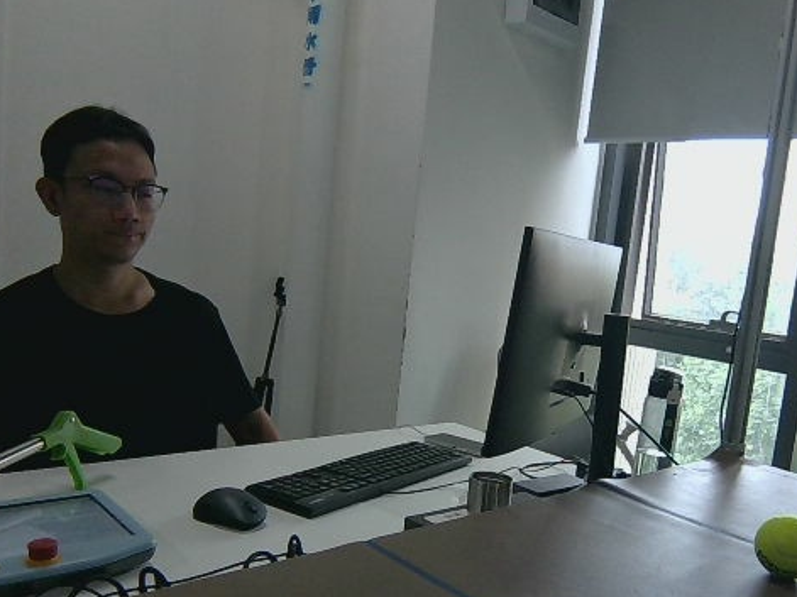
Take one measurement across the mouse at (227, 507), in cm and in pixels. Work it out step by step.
True size ≈ 9.5 cm
Edges: (196, 501), (264, 514)
Size in pixels = √((264 − 196)² + (514 − 501)²) = 69 px
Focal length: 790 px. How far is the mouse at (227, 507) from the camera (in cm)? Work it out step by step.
Distance from the camera = focal length × true size ÷ size in pixels = 790 × 9.5 ÷ 69 = 108.8 cm
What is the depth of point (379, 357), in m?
2.54
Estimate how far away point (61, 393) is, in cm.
135.6
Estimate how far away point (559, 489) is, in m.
1.33
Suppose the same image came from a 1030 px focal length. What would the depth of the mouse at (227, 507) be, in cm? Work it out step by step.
Distance from the camera = focal length × true size ÷ size in pixels = 1030 × 9.5 ÷ 69 = 141.8 cm
